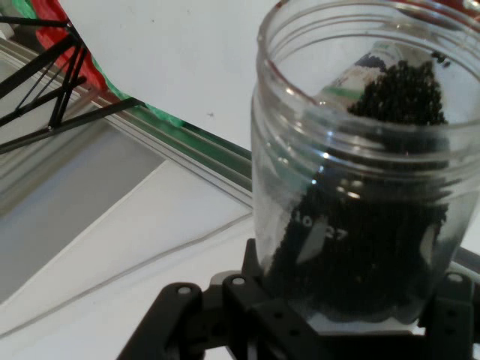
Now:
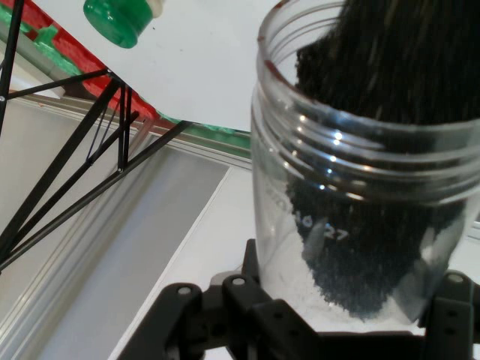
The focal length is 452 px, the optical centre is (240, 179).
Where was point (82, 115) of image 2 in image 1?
[22, 63]
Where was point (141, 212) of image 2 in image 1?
[59, 180]
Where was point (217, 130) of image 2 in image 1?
[164, 119]
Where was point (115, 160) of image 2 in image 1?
[47, 118]
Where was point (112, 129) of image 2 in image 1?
[52, 87]
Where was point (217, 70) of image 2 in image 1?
[185, 55]
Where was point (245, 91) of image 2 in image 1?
[207, 85]
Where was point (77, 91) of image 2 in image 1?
[27, 39]
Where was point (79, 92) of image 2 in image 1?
[29, 40]
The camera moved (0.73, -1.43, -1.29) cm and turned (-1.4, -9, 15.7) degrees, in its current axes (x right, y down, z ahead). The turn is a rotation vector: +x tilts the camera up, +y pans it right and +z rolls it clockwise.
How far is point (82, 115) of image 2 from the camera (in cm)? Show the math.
Match in image 1: (22, 63)
Lens distortion: small
Without the rotation = (22, 63) rotated by (1.4, 9, -15.7) degrees = (80, 110)
Disparity in y = 110 - 115 = -5 px, too small to triangulate
Estimated depth ≈ 142.1 cm
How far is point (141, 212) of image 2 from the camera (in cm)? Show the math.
Match in image 1: (59, 180)
Lens distortion: small
Without the rotation = (59, 180) rotated by (1.4, 9, -15.7) degrees = (142, 206)
Disparity in y = 206 - 212 = -6 px, too small to triangulate
Estimated depth ≈ 104.3 cm
